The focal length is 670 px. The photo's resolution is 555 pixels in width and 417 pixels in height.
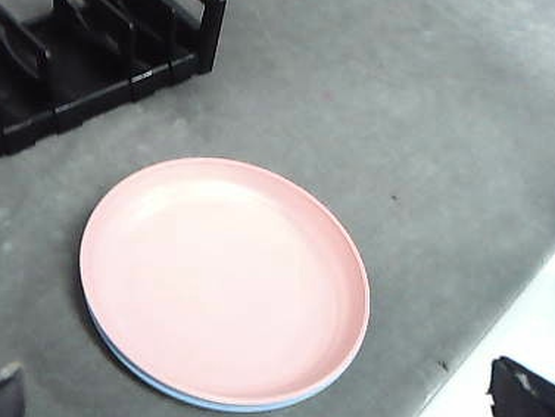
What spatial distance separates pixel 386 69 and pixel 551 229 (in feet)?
0.772

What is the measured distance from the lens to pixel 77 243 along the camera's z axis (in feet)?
1.569

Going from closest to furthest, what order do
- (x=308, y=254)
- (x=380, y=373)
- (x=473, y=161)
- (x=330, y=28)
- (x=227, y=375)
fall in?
(x=227, y=375), (x=380, y=373), (x=308, y=254), (x=473, y=161), (x=330, y=28)

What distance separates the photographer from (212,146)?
579 mm

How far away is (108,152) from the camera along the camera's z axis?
54.2cm

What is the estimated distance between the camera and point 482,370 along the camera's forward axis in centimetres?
50.1

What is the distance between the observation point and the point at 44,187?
502mm

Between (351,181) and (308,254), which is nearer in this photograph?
(308,254)

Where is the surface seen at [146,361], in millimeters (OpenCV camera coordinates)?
(-83, 97, 419)

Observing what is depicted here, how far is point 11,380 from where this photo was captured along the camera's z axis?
4.58 inches

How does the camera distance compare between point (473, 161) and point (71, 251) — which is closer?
point (71, 251)

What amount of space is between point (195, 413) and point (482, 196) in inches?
13.61

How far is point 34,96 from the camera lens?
53.8cm

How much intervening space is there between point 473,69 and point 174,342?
49.6 cm

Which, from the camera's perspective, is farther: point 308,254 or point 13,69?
point 13,69

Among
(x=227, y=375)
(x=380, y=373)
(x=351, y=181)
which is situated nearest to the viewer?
(x=227, y=375)

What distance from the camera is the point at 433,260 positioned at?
1.823ft

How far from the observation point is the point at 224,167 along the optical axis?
0.530m

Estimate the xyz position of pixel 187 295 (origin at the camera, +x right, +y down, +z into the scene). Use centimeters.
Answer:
(-6.3, 6.1, 46.4)

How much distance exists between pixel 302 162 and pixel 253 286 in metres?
0.152

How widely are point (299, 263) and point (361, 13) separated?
1.275 ft

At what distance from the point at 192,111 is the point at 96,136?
0.303ft

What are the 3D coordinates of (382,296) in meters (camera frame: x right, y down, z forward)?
(0.081, 0.068, 0.518)
